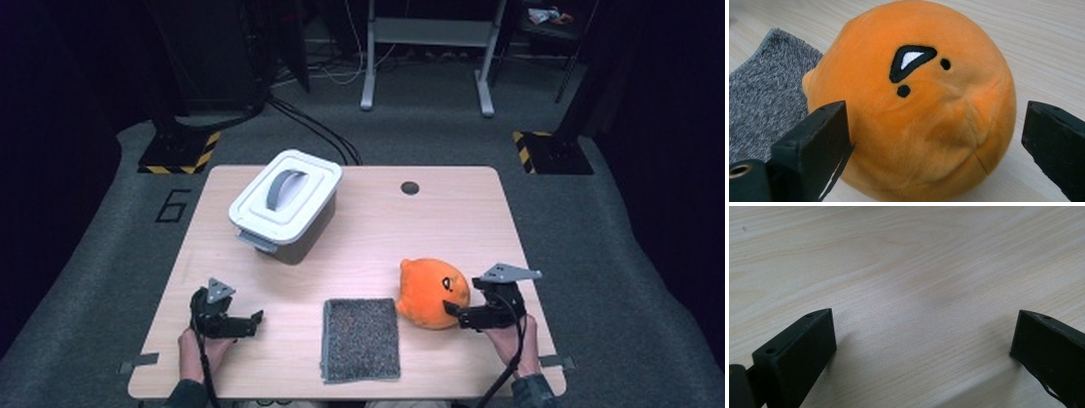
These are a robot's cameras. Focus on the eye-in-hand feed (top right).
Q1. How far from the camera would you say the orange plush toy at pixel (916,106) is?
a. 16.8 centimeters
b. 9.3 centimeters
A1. b

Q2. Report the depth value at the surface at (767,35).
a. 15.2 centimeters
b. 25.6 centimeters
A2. b

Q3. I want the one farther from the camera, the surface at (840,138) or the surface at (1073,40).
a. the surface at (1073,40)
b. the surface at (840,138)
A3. a

